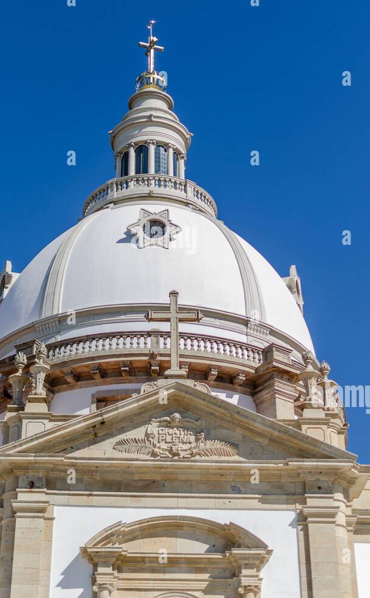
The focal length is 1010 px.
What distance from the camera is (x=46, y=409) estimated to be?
27.1 m

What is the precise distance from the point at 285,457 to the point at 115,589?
5.40 meters

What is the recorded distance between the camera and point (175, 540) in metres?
25.3

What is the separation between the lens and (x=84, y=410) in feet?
114

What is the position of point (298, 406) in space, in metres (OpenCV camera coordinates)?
(3.93, 3.71, 35.25)

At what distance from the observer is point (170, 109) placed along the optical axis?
54.9 meters

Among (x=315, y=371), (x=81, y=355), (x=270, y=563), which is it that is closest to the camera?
(x=270, y=563)

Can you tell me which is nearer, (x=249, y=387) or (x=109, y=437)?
(x=109, y=437)

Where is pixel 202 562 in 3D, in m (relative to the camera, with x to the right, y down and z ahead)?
(0.42, 6.44, 25.07)

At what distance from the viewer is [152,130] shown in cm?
5108

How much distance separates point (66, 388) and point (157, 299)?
4.67 m

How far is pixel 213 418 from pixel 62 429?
12.8 feet

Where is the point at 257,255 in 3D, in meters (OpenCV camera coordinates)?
(3.05, -1.84, 42.88)

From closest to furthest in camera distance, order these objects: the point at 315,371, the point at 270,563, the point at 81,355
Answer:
the point at 270,563 → the point at 315,371 → the point at 81,355

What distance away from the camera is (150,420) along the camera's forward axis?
26.4m

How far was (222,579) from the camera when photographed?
24.9 m

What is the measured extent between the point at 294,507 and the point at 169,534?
323cm

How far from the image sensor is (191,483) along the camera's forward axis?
2578cm

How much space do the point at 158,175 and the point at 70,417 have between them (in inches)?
820

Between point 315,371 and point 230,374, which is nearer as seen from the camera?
point 315,371

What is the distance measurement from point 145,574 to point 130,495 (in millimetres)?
1923

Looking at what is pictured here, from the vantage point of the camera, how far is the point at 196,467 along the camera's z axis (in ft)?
84.2

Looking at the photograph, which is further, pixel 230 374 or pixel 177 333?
pixel 230 374
